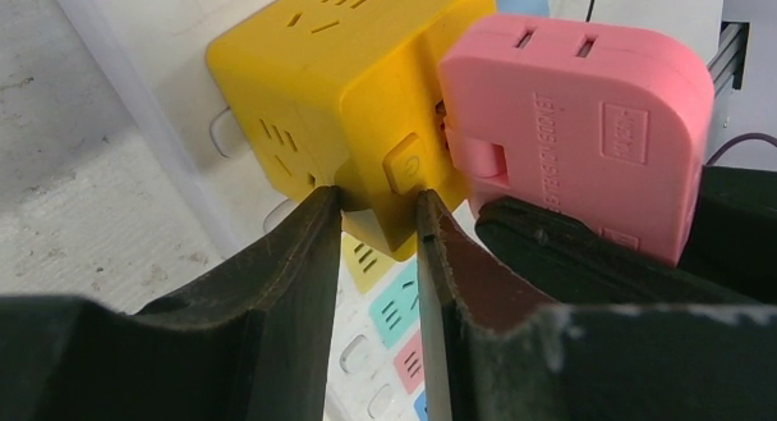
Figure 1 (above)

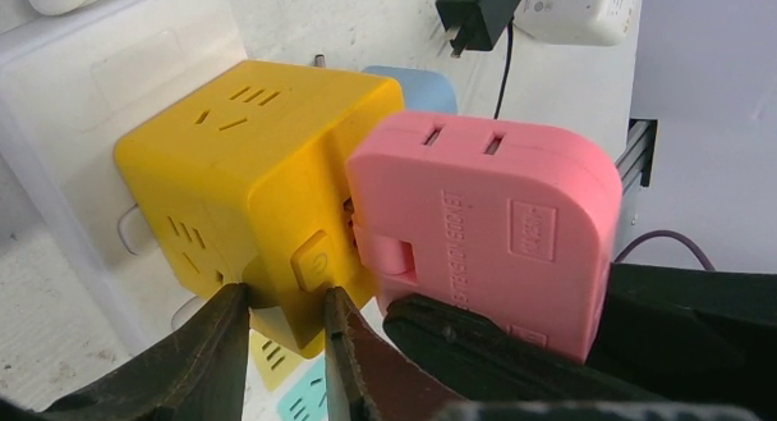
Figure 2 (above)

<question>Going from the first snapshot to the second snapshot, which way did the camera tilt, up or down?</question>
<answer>up</answer>
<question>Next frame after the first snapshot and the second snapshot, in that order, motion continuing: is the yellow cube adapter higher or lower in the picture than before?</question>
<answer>lower</answer>
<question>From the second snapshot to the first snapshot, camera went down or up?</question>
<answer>down</answer>
